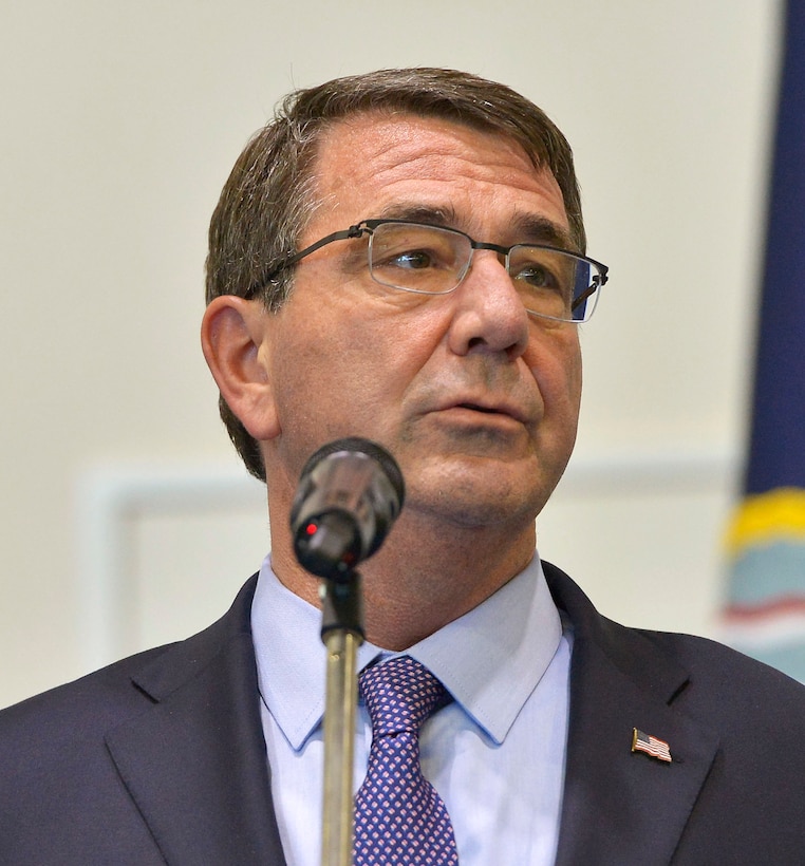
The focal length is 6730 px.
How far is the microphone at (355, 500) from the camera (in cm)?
296.9
